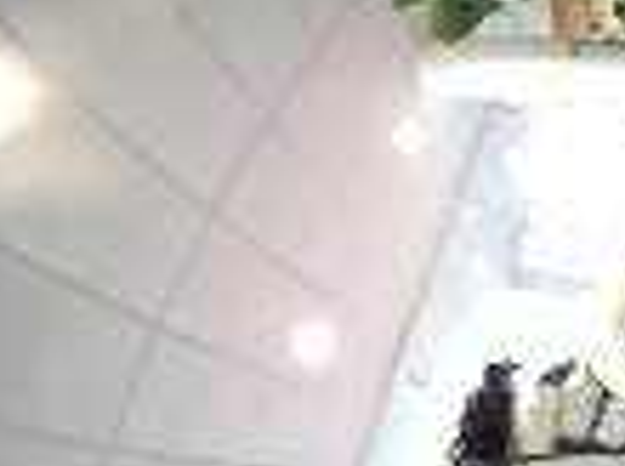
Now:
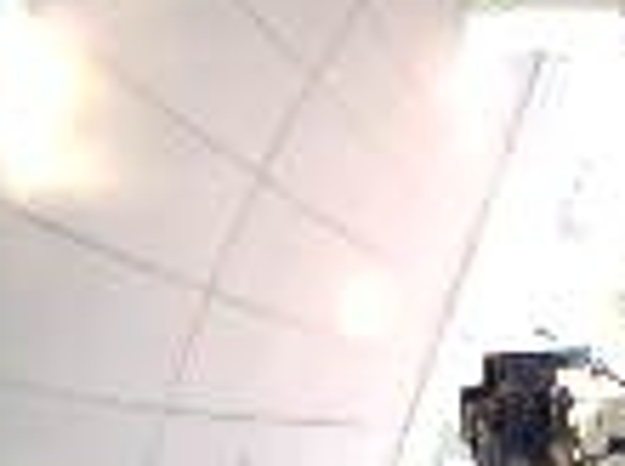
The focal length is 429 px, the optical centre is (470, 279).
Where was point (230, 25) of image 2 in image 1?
[191, 60]
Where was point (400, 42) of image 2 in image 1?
[356, 86]
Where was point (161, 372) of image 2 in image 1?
[108, 410]
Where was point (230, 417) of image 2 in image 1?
[178, 461]
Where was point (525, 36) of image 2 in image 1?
[476, 84]
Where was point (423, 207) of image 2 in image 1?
[375, 249]
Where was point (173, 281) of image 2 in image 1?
[122, 316]
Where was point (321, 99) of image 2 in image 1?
[277, 138]
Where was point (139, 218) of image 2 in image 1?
[91, 249]
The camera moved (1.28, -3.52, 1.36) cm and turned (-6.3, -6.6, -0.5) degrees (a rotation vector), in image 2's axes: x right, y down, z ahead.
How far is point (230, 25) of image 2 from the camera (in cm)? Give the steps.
Same point in image 1: (191, 60)
Lens distortion: too large to triangulate
Estimated depth ≈ 147.7 cm
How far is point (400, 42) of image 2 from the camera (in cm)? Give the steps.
Same point in image 1: (356, 86)
Lens distortion: too large to triangulate
Estimated depth ≈ 237.6 cm
